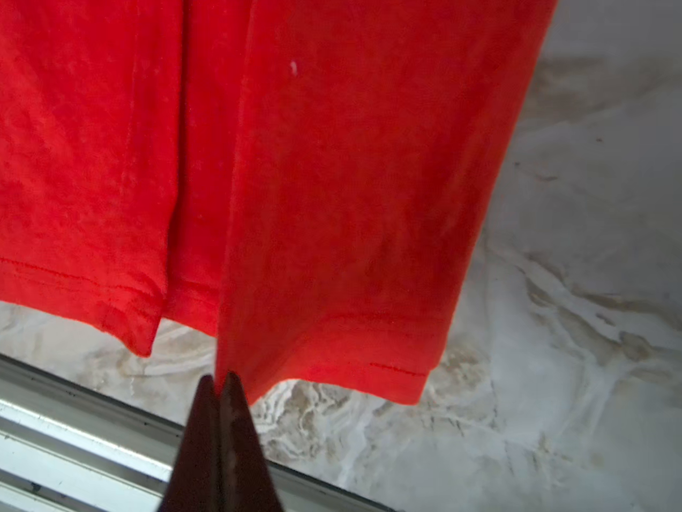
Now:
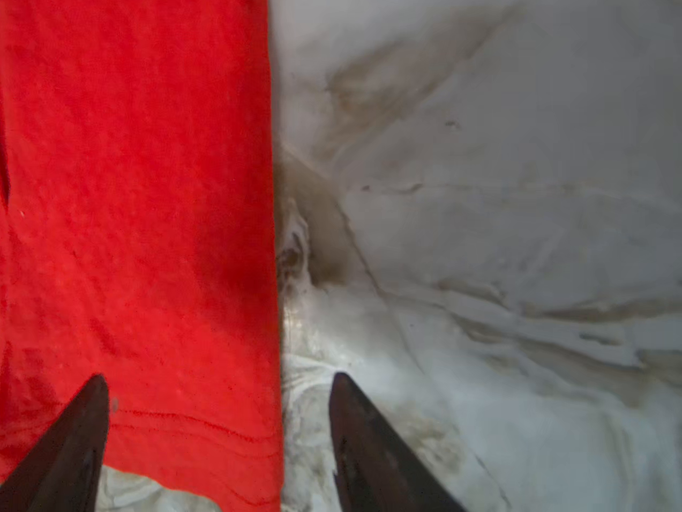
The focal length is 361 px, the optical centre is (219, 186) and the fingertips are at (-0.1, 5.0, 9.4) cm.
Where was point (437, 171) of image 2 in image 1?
[571, 172]
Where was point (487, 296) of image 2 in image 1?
[556, 272]
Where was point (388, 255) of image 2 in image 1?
[507, 222]
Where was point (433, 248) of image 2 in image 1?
[539, 228]
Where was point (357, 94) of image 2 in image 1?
[548, 86]
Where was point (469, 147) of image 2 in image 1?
[600, 162]
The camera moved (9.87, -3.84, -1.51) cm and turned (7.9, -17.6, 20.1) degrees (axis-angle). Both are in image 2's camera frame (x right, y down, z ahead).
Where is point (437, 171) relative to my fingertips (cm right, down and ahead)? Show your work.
Match in image 1: (571, 172)
Lens distortion: small
With the camera's turn undone = (571, 172) rotated by (-7.9, 17.6, -20.1) degrees = (838, 25)
Parallax in x = 838 - 437 = 401 px
Pixels from centre = 838 - 219 = 619 px
Depth = (focal length * move right - pixels from centre * move ahead) / parallax = (361 * 9.87 - 619 * (-1.51)) / 401 = (3563.07 - (-934.69)) / 401 = 4497.76 / 401 = 11.2 cm
Right of the camera = (x - centre x) * depth / focal length = (437 - 219) * 11.2 / 361 = 6.8 cm
Down from the camera = (y - centre y) * depth / focal length = (171 - 186) * 11.2 / 361 = -0.5 cm
Offset = (right, down, depth) - fingertips = (6.8, -0.5, 11.2) - (-0.1, 5.0, 9.4) = (6.9, -5.5, 1.8) cm
Would the fingertips close on that exact spot? no
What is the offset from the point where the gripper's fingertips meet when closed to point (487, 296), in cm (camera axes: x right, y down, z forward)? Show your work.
Match in image 1: (556, 272)
Lens distortion: small
With the camera's turn undone = (556, 272) rotated by (-7.9, 17.6, -20.1) degrees = (905, 168)
Parallax in x = 905 - 487 = 418 px
Pixels from centre = 905 - 219 = 686 px
Depth = (focal length * move right - pixels from centre * move ahead) / parallax = (361 * 9.87 - 686 * (-1.51)) / 418 = (3563.07 - (-1035.86)) / 418 = 4598.93 / 418 = 11.0 cm
Right of the camera: about 8.2 cm
Down from the camera: about 3.1 cm
Offset = (right, down, depth) - fingertips = (8.2, 3.1, 11.0) - (-0.1, 5.0, 9.4) = (8.3, -1.9, 1.6) cm
Would the fingertips close on that exact spot? no
